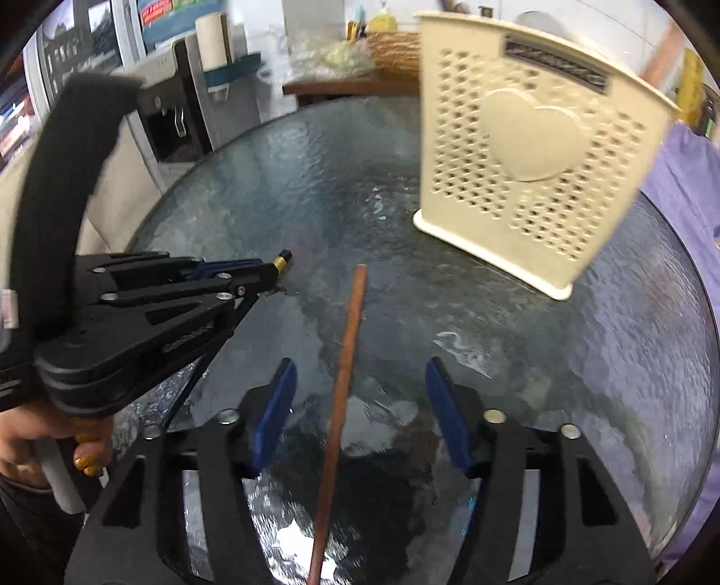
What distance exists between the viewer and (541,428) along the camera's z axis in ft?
0.38

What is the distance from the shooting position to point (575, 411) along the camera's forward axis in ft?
0.39

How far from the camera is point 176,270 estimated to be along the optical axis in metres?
0.14

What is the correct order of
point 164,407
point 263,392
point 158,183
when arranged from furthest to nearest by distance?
point 158,183 → point 164,407 → point 263,392

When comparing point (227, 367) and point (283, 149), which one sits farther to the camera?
point (283, 149)

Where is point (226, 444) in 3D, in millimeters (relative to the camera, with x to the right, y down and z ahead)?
(-36, 42, 61)

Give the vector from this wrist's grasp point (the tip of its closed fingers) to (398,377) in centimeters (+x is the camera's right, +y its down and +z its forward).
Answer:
(2.0, 1.1, 1.5)

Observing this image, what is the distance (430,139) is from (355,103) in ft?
1.29

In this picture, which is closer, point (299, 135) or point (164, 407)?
point (164, 407)

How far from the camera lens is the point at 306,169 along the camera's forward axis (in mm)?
281

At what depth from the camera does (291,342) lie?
0.16 meters

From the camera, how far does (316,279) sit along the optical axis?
0.19m

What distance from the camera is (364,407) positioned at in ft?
0.44

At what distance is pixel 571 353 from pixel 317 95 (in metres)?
0.83

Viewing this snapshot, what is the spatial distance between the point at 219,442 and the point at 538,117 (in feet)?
0.58

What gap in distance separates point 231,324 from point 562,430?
12.2 centimetres

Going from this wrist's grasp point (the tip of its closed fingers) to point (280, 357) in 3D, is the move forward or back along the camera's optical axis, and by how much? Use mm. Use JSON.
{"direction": "forward", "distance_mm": 25}

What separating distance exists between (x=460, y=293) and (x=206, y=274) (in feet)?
0.51

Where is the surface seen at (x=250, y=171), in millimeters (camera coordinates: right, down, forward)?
(-132, -144, 294)

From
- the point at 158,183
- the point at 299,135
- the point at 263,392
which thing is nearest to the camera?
the point at 263,392

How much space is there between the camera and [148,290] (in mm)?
87

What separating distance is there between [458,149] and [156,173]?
1.10 m

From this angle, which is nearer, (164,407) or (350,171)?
(164,407)

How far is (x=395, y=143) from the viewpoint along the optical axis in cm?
31.1

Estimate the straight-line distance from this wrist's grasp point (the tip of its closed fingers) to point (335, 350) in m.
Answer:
0.03

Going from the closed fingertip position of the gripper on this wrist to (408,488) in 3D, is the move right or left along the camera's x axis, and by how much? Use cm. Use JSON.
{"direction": "right", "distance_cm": 2.2}

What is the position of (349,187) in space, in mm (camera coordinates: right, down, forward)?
(-10, -98, 252)
